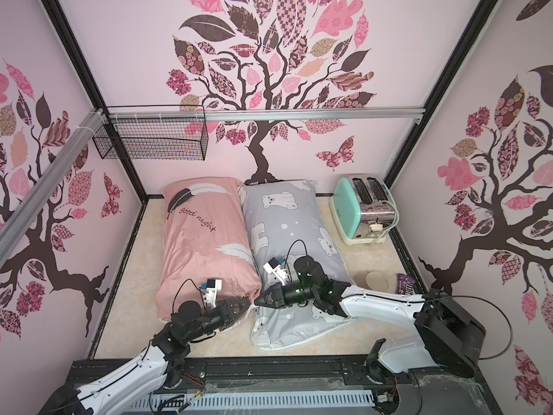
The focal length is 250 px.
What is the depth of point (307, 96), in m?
0.923
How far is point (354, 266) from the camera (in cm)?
99.5
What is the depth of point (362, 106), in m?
0.959
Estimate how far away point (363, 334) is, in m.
0.829
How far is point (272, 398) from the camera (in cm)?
71.8
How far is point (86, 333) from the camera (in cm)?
84.3
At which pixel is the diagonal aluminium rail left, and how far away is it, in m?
(94, 121), 0.846 m
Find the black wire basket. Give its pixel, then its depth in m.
(156, 135), 0.978 m
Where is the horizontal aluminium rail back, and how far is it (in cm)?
(161, 114), 92.7 cm
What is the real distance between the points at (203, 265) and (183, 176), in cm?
54.0
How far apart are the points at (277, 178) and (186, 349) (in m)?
0.850
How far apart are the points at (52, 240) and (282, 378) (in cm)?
77.7
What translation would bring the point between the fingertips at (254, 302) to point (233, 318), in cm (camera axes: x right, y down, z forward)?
-5.9, 2.7, -5.6
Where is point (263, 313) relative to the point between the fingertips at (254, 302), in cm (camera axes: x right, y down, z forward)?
3.1, 6.2, 6.9
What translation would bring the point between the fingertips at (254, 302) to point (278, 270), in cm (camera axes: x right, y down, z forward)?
7.2, -9.4, 0.3
